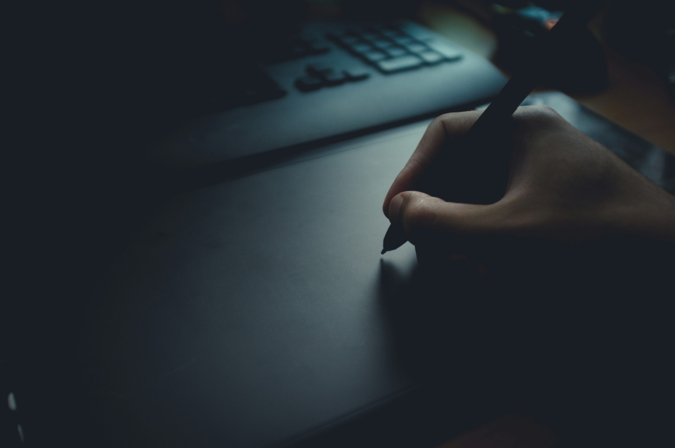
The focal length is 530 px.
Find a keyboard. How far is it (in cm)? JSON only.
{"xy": [332, 90], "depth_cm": 39.5}
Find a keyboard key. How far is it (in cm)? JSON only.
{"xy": [399, 63], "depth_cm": 42.5}
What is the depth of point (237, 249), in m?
0.279
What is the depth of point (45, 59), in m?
0.344
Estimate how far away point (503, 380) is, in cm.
23.3
